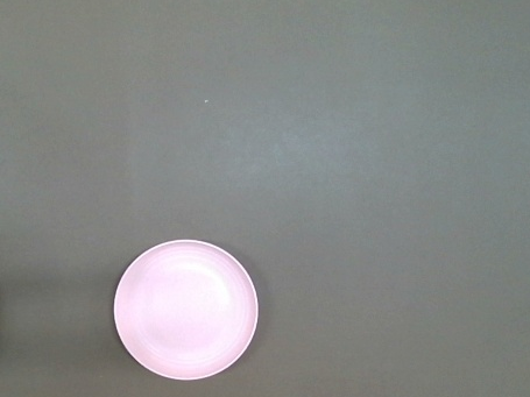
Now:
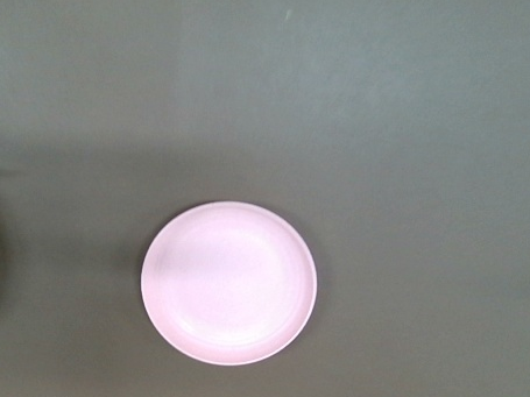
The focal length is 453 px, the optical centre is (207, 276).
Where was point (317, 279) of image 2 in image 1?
[257, 297]
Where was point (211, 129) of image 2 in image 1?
[159, 187]
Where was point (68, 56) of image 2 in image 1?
[44, 143]
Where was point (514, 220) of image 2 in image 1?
[401, 232]
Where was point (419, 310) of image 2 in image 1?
[345, 313]
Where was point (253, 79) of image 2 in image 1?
[186, 147]
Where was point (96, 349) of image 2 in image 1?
[79, 383]
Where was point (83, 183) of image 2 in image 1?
[60, 239]
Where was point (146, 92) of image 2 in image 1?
[106, 164]
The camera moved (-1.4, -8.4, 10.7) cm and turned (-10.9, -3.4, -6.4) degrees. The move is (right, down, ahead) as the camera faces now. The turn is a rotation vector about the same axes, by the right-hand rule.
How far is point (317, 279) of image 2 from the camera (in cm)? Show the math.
Match in image 1: (257, 297)
Lens distortion: small
Without the rotation = (257, 297) rotated by (10.9, 3.4, 6.4) degrees = (287, 217)
Disparity in y = 217 − 279 = -62 px
Pixels from centre = 217 − 276 = -59 px
Depth = (focal length × move down − pixels from centre × move ahead) ÷ disparity = (453 × (-8.4) − (-59) × 10.7) ÷ (-62) = (-3805.2 − (-631.3)) ÷ (-62) = -3173.9 ÷ (-62) = 51.2 cm
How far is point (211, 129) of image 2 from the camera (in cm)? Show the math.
Match in image 1: (159, 187)
Lens distortion: small
Without the rotation = (159, 187) rotated by (10.9, 3.4, 6.4) degrees = (200, 90)
Disparity in y = 90 − 129 = -39 px
Pixels from centre = 90 − 276 = -186 px
Depth = (focal length × move down − pixels from centre × move ahead) ÷ disparity = (453 × (-8.4) − (-186) × 10.7) ÷ (-39) = (-3805.2 − (-1990.2)) ÷ (-39) = -1815 ÷ (-39) = 46.5 cm
